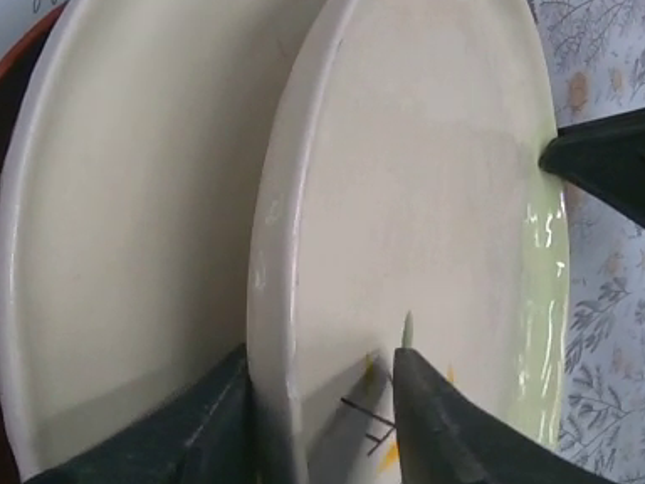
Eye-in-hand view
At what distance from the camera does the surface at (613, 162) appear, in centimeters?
The distance from the camera to the surface at (613, 162) is 26.2 cm.
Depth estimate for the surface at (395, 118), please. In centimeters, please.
Measured from the camera, the surface at (395, 118) is 17.8 cm away.
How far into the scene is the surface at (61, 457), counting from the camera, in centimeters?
Along the camera's viewing axis, the surface at (61, 457) is 11.0 cm out.
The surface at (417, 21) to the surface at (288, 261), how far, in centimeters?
The segment joining the surface at (417, 21) and the surface at (288, 261) has a length of 9.7 cm.
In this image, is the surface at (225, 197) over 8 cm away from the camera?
Yes
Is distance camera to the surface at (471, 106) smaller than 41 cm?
Yes
